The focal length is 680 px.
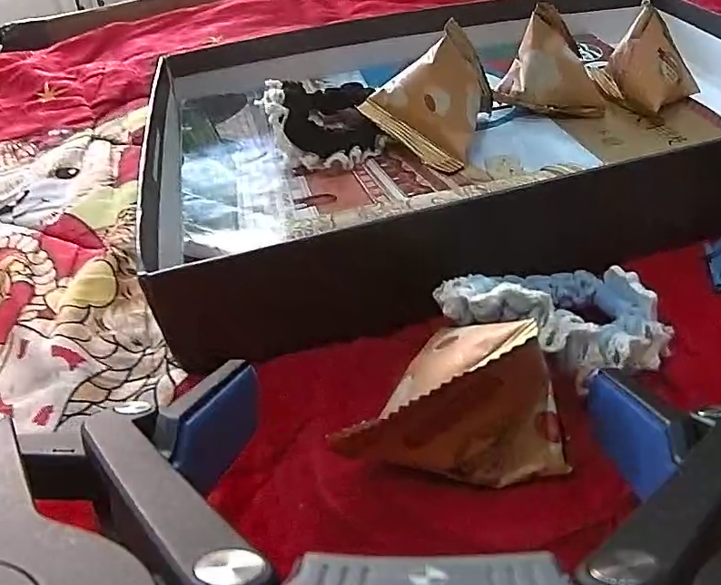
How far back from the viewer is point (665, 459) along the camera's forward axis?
10.0cm

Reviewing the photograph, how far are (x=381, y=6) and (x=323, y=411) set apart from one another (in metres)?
0.409

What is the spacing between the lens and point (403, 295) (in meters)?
0.211

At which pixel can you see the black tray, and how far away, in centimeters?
(512,232), 20.7 centimeters

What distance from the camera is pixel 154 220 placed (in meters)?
0.235

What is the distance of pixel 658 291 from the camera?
0.213 metres

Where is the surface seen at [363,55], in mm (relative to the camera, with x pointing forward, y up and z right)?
(375, 137, 0)

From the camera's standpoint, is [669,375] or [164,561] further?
[669,375]

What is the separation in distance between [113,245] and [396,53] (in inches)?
8.05

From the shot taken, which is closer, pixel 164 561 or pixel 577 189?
pixel 164 561

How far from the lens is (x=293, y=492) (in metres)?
0.172

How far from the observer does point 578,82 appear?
0.298 metres

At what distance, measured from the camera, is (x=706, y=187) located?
0.217 metres

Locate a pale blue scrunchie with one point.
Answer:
(576,311)

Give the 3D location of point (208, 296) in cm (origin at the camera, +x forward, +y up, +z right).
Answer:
(19.4, -0.2, -4.4)

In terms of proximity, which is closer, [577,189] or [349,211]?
[577,189]

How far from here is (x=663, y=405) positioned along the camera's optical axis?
0.112m

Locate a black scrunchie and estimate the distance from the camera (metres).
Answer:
(315, 124), 0.286 metres

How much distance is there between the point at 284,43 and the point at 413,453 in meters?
0.278

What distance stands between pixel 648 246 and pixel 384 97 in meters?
0.139
